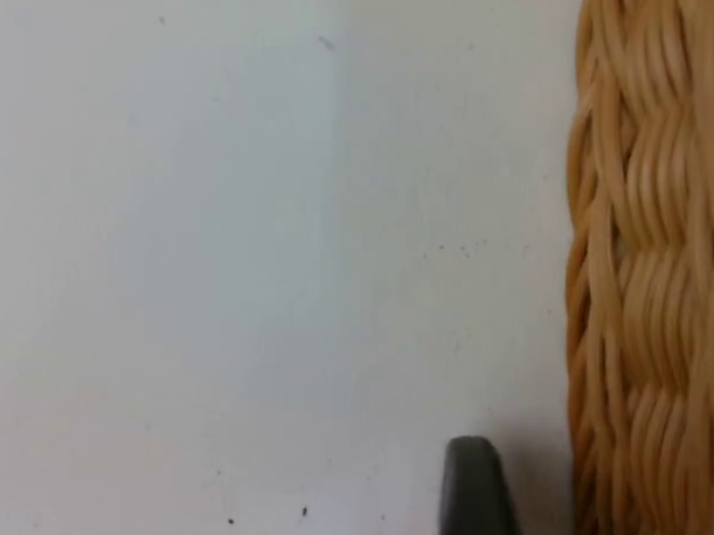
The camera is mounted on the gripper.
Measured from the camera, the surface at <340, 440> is 14.6 cm away.
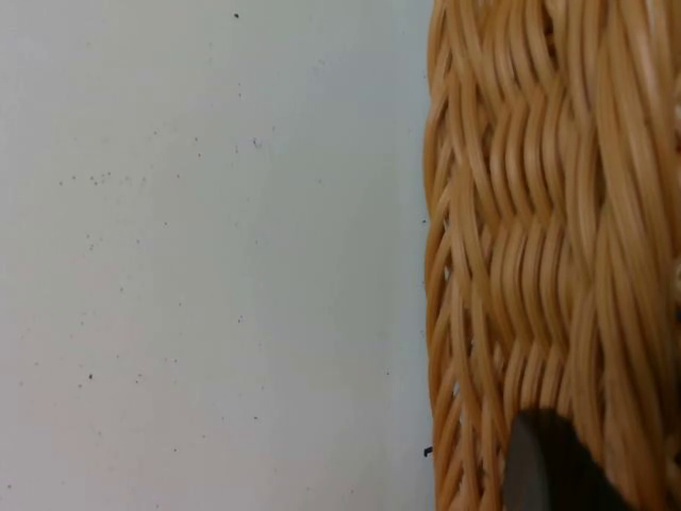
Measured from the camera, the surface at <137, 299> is 22.1 cm away.
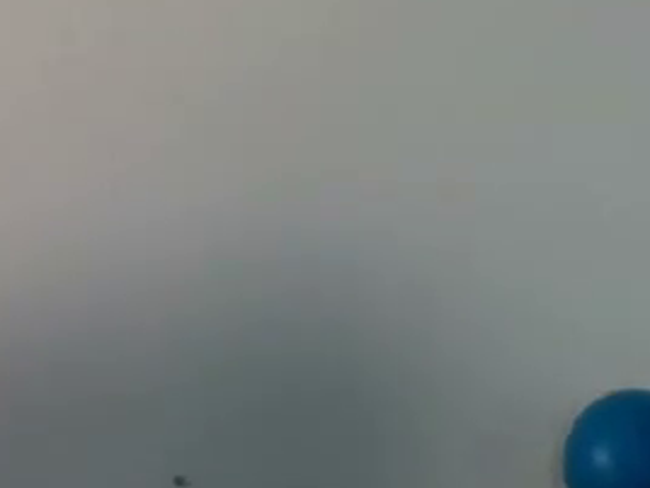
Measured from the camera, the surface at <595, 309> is 49.5 cm away.
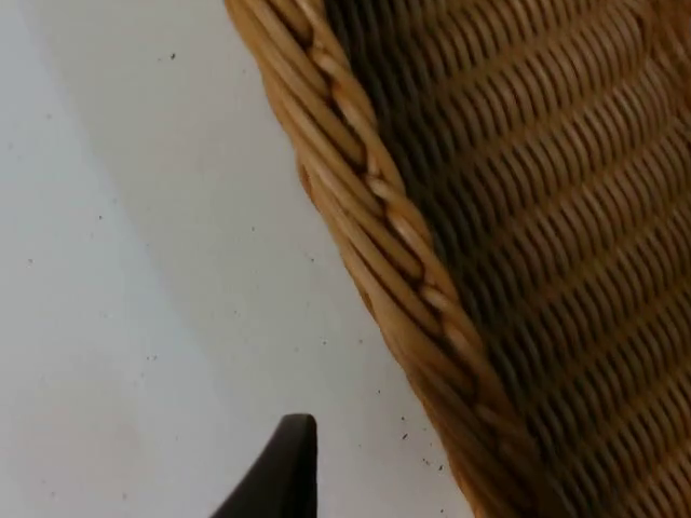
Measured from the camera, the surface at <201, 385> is 18.5 cm away.
